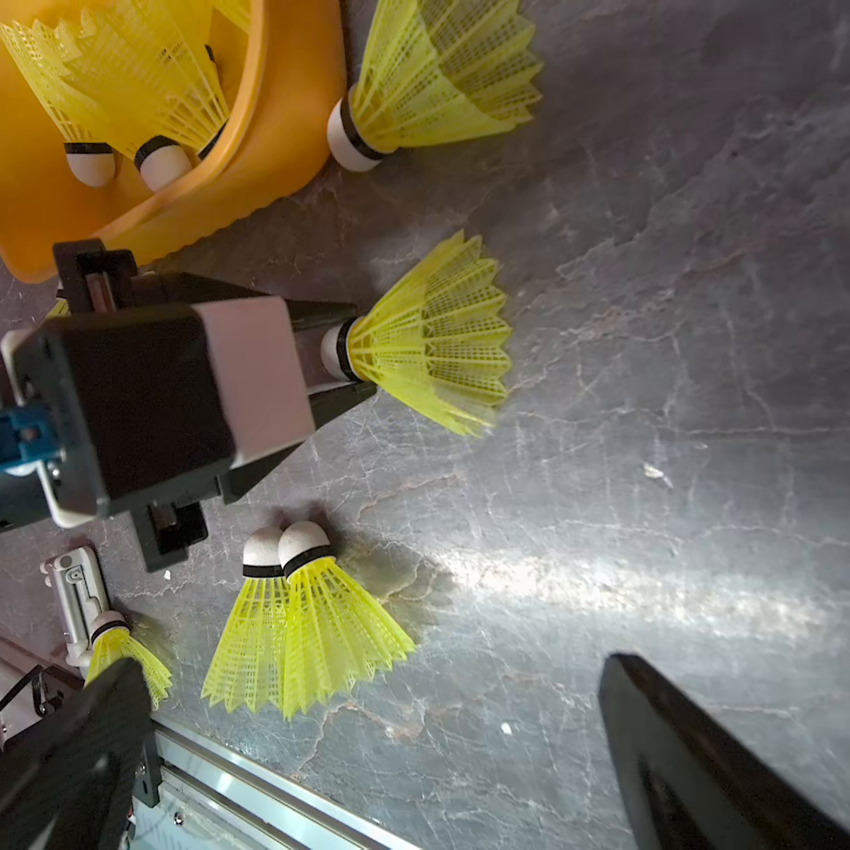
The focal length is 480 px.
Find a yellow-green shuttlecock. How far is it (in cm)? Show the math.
Position in the image: (426, 346)
Endpoints: (391, 288), (493, 419)
Size in pixels = sqrt((493 - 391)^2 + (419 - 288)^2) = 166 px
Actual size ≈ 6.4 cm
Depth = focal length * actual size / size in pixels = 480 * 6.4 / 166 = 18.5 cm
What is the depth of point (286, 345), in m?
0.100
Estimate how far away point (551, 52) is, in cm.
16.6
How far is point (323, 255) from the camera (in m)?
0.233
